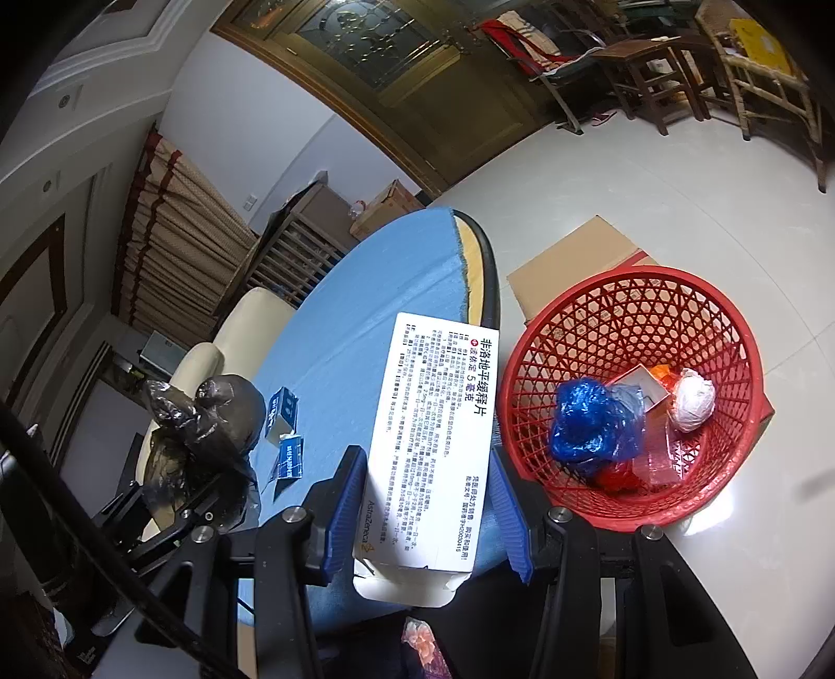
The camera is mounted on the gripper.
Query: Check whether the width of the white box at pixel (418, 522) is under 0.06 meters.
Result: Yes
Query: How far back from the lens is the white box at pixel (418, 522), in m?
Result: 0.102
